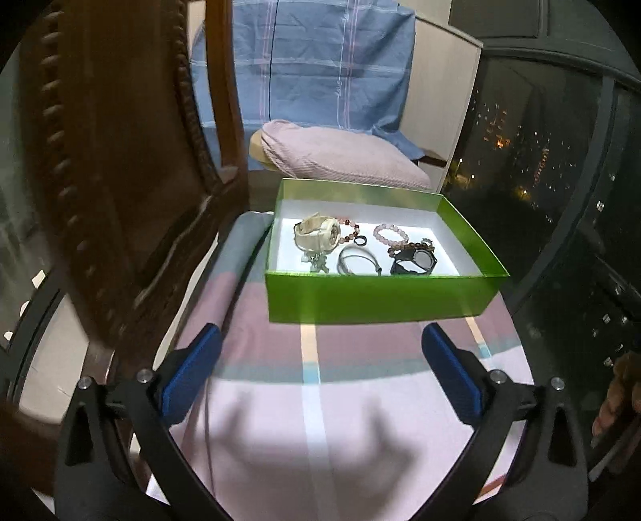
* **distance camera to the black watch at (415,263):** 13.1 inches.
* **distance camera to the cream watch at (319,235):** 12.5 inches.
* **distance camera to the pink cushion at (341,156):** 17.7 inches.
* **distance camera to the green box at (377,299):** 8.9 inches.
* **distance camera to pixel (287,259):** 12.7 inches.
* **distance camera to pixel (226,432):** 5.9 inches.
